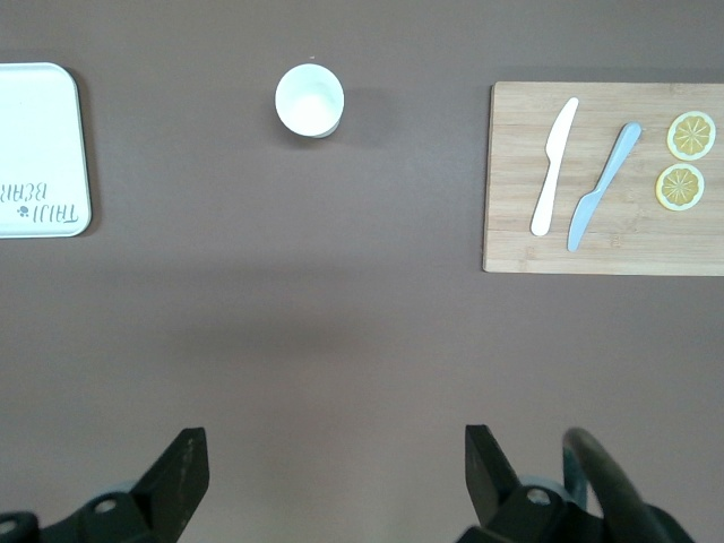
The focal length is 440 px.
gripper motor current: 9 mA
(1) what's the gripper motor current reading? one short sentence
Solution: The gripper motor current is 9 mA.
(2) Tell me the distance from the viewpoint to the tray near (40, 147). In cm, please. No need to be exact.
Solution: 58 cm
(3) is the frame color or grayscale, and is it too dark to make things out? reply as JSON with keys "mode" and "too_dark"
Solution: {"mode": "color", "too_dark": false}
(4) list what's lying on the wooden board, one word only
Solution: Knives, lemons
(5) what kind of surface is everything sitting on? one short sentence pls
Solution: It's a plain, flat grey surface.
